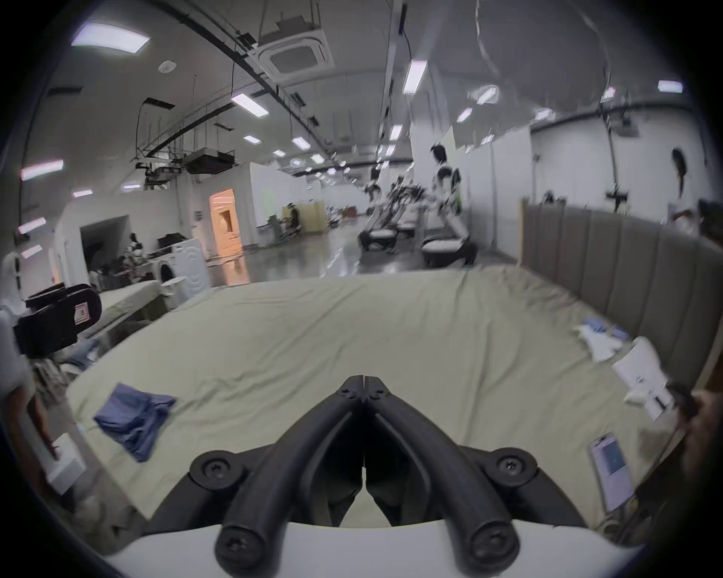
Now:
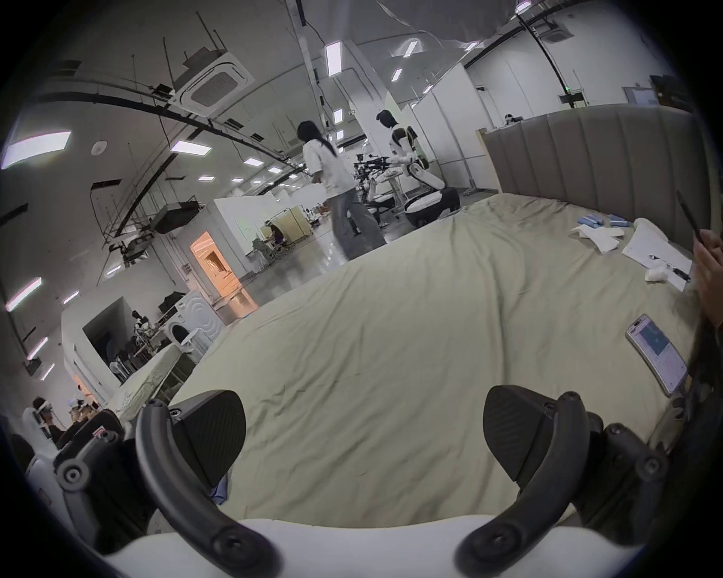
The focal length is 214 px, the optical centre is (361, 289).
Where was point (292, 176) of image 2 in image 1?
[330, 171]
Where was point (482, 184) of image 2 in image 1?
[504, 248]
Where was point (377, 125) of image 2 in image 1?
[427, 156]
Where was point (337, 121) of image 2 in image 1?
[392, 136]
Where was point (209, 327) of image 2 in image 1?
[195, 279]
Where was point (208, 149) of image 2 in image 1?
[265, 113]
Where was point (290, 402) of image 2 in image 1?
[244, 391]
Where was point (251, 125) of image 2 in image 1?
[313, 108]
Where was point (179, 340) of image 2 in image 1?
[162, 280]
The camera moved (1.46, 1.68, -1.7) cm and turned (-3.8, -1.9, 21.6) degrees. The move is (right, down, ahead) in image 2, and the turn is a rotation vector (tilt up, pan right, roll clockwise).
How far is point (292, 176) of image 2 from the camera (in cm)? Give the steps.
In image 1: (330, 171)
Lens distortion: too large to triangulate
Estimated depth: about 742.2 cm
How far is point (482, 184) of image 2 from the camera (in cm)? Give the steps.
In image 1: (504, 248)
Lens distortion: too large to triangulate
Estimated depth: about 266.8 cm
